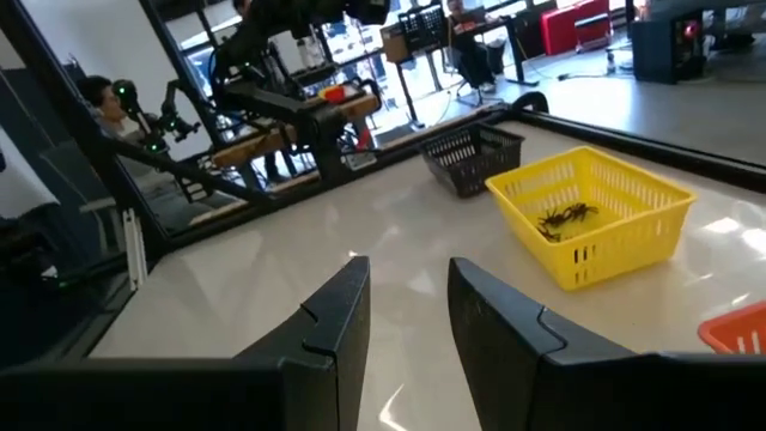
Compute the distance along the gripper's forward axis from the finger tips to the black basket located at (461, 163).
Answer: 419 millimeters
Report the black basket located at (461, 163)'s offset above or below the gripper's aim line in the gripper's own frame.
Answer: Down by 64 millimeters
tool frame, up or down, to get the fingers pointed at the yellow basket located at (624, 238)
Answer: Down
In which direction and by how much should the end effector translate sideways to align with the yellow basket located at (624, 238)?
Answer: Right by 172 millimeters
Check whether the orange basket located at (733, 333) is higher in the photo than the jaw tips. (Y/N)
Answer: N
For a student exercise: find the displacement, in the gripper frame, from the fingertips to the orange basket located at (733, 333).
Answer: Right by 159 millimeters, down by 63 millimeters, forward by 57 millimeters
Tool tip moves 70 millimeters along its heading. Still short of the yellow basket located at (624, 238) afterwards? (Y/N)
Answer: Y
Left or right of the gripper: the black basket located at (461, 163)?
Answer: Right
